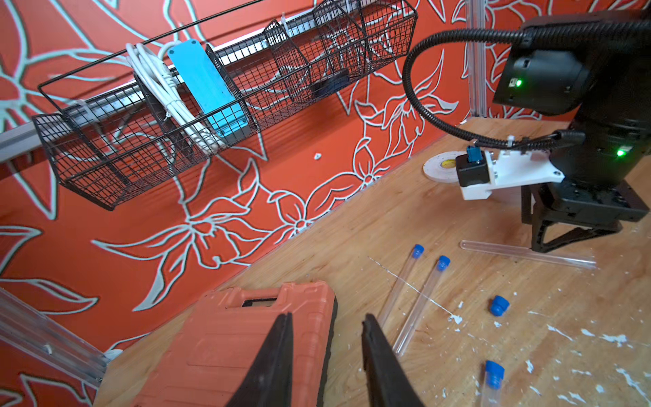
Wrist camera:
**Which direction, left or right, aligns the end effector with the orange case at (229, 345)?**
Left

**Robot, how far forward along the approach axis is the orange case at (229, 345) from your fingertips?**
13.9 cm

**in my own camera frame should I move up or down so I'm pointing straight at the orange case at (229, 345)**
Down

